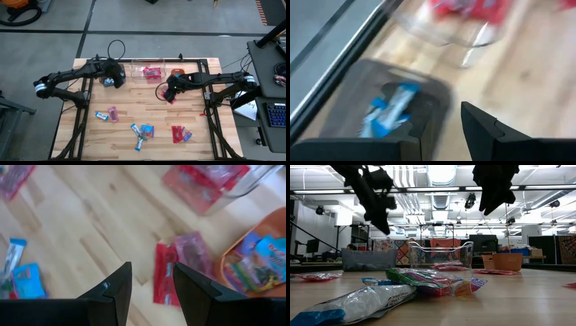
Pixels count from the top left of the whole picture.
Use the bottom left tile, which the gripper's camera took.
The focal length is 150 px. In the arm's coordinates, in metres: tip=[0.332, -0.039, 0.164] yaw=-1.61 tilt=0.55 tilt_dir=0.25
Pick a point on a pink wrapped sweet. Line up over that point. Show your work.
Pink wrapped sweet: pixel (192, 256)
Spot straight below the gripper: (163, 269)
Error right in the image ~ 0.054 m
Error up in the image ~ 0.023 m
Image right, in the arm's axes = (cos(yaw), sin(yaw)) = (cos(-1.61), sin(-1.61)) = (-0.039, -0.999)
Image up, in the arm's axes = (-sin(yaw), cos(yaw)) = (0.999, -0.039)
Move = error right * image right + error up * image up = 0.054 * (-0.039, -0.999) + 0.023 * (0.999, -0.039) = (0.021, -0.055) m
New position = tip + move = (0.332, -0.039) + (0.021, -0.055) = (0.353, -0.094) m
Length of the move = sqrt(0.021**2 + (-0.055)**2) = 0.059 m
Already lined up (within 0.02 m)? 0.059 >= 0.02, so no
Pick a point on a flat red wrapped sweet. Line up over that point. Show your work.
Flat red wrapped sweet: pixel (164, 279)
Spot straight below the gripper: (163, 269)
Error right in the image ~ 0.002 m
Error up in the image ~ -0.018 m
Image right, in the arm's axes = (cos(yaw), sin(yaw)) = (cos(-1.61), sin(-1.61)) = (-0.039, -0.999)
Image up, in the arm's axes = (-sin(yaw), cos(yaw)) = (0.999, -0.039)
Move = error right * image right + error up * image up = 0.002 * (-0.039, -0.999) + (-0.018) * (0.999, -0.039) = (-0.018, -0.001) m
New position = tip + move = (0.332, -0.039) + (-0.018, -0.001) = (0.314, -0.040) m
Length of the move = sqrt((-0.018)**2 + (-0.001)**2) = 0.018 m
Already lined up (within 0.02 m)? 0.018 < 0.02, so yes
